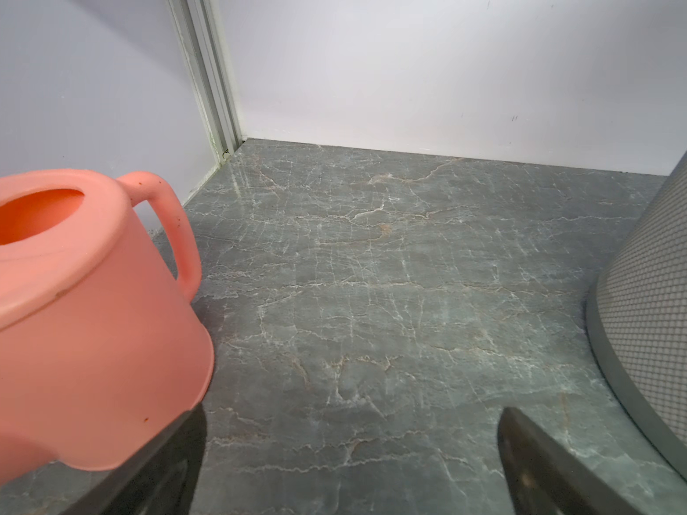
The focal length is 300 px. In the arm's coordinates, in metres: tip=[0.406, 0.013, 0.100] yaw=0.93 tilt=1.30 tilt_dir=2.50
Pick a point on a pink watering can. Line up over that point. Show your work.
Pink watering can: pixel (45, 319)
Where the gripper would land: (342, 499)
Gap right in the picture ≈ -0.099 m
Gap up in the picture ≈ 0.026 m
Picture right, in the arm's axes = (cos(yaw), sin(yaw)) = (cos(0.93), sin(0.93)) = (0.598, 0.802)
Picture up, in the arm's axes = (-sin(yaw), cos(yaw)) = (-0.802, 0.598)
Move = gap right × picture right + gap up × picture up = -0.099 × (0.598, 0.802) + 0.026 × (-0.802, 0.598) = (-0.080, -0.064) m
Target = tip + move = (0.406, 0.013) + (-0.080, -0.064) = (0.326, -0.051) m
Length of the move = √((-0.080)² + (-0.064)²) = 0.102 m
Lined up before the move (within 0.02 m)? 0.102 ≥ 0.02, so no
